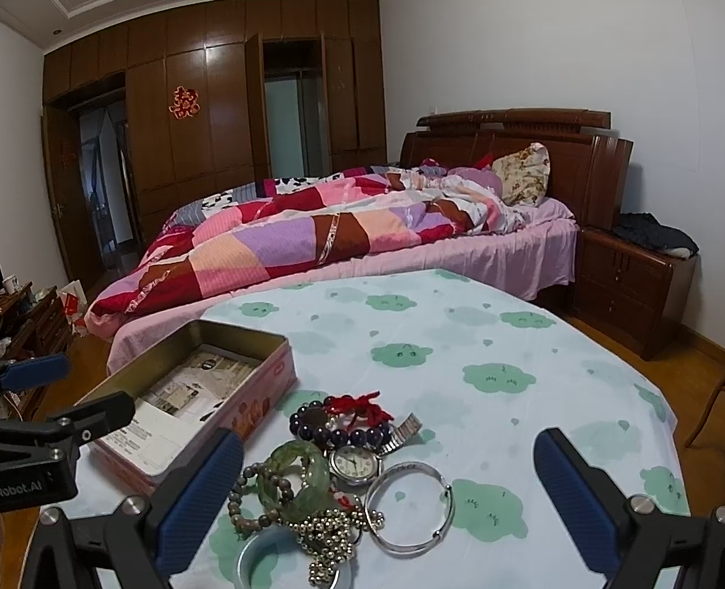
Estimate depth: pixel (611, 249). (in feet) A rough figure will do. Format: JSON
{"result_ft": 4}
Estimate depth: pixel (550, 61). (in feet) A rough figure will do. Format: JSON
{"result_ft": 5}
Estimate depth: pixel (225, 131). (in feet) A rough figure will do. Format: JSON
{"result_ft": 9}
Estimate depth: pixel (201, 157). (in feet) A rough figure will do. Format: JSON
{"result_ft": 9}
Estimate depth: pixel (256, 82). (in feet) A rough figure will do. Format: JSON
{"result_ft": 9}
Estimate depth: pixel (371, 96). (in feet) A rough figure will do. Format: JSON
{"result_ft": 11}
